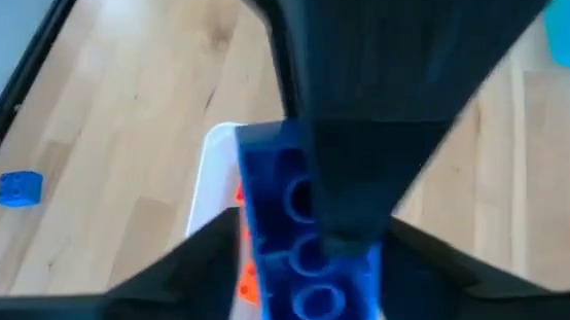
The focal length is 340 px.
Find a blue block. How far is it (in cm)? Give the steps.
Position in the image: (20, 184)
Endpoints: (19, 171), (19, 206)
Size in the image = 206 − 171 = 35 px
Actual size ≈ 3.6 cm
Distance from the camera = focal length × actual size ÷ size in the image = 340 × 3.6 ÷ 35 = 35.0 cm
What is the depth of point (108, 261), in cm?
33.0
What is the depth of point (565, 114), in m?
0.34
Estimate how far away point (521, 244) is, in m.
0.30
